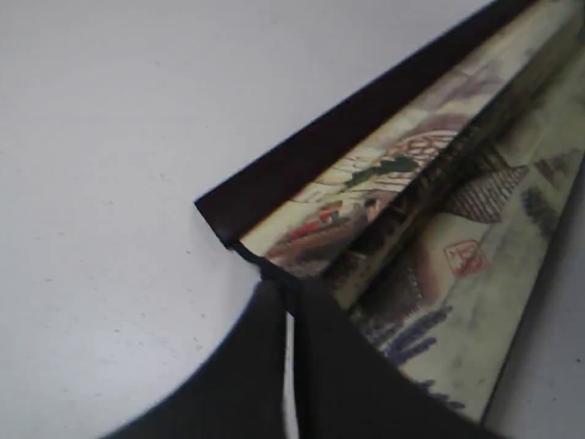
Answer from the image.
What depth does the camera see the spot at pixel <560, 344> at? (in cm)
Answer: I'd estimate 21.5 centimetres.
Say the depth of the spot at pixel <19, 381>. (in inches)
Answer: The camera is 9.2 inches from the spot at pixel <19, 381>.
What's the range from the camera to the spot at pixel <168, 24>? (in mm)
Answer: It's about 323 millimetres away.
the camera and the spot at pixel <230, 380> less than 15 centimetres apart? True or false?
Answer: True
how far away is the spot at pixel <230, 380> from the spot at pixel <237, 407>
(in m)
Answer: Roughly 0.008 metres.
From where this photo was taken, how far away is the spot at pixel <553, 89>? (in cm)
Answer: 26.9 centimetres or so.
